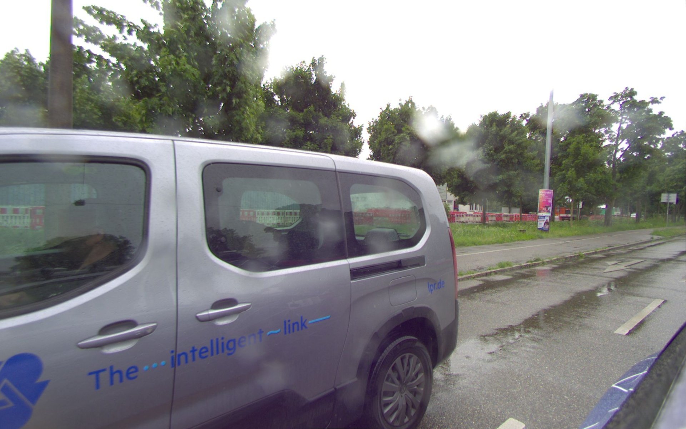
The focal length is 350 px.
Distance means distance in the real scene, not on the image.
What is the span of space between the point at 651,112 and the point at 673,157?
48.9 meters

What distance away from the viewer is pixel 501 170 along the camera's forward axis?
101ft

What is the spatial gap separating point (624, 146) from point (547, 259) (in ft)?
95.2

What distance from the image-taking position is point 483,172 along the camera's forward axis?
30.3m

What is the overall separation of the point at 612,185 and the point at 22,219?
39.2 meters

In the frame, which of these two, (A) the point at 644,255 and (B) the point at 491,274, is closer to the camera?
(B) the point at 491,274

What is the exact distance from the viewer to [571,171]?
995 inches

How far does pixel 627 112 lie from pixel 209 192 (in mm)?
41911

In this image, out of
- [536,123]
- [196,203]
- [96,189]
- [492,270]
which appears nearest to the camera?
[96,189]

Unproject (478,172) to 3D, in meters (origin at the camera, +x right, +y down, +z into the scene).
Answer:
(11.96, -3.13, 30.15)

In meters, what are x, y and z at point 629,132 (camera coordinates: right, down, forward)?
(26.31, -6.74, 32.07)

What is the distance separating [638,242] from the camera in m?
19.2

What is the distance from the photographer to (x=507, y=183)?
3018 cm

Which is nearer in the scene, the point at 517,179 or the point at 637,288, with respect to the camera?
the point at 637,288

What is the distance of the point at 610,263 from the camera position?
36.1 ft

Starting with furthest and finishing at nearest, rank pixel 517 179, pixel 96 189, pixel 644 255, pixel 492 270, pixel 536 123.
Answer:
1. pixel 536 123
2. pixel 517 179
3. pixel 644 255
4. pixel 492 270
5. pixel 96 189

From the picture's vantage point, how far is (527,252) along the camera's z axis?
42.3 feet

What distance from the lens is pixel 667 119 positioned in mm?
28514

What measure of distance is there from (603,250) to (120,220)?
18421 millimetres

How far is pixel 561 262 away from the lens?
37.7ft

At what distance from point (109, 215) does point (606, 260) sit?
1433 cm

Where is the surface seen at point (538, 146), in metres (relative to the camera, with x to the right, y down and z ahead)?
(21.57, -6.67, 38.15)

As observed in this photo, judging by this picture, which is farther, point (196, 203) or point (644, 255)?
point (644, 255)
